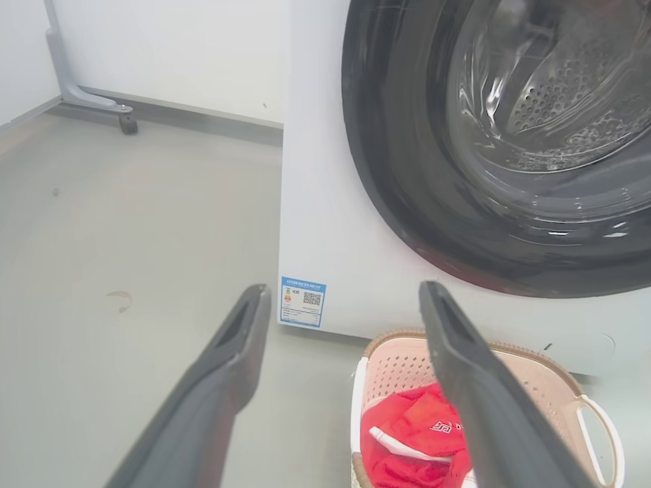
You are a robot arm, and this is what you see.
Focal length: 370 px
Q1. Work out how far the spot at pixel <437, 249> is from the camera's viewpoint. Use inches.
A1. 17.8 inches

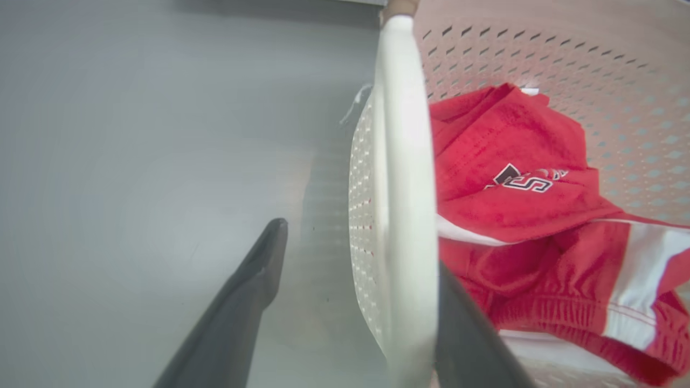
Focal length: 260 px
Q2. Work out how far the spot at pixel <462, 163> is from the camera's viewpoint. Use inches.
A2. 7.4 inches

